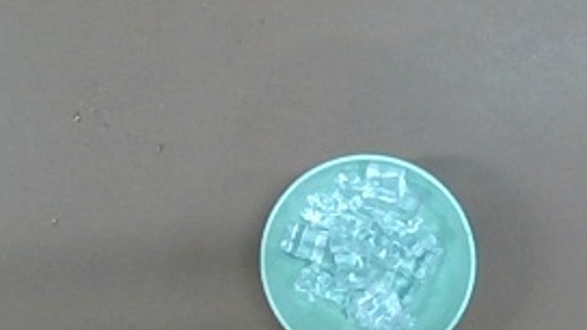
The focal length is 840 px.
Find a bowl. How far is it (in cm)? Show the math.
Location: (294, 322)
Edges: (260, 262), (475, 262)
Size in pixels = 475 − 260 = 215 px
Physical size ≈ 13.6 cm
Depth = focal length × physical size / size in pixels = 840 × 13.6 / 215 = 53.1 cm
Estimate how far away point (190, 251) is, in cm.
58.1
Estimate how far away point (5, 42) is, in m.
0.568
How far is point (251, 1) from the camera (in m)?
0.553
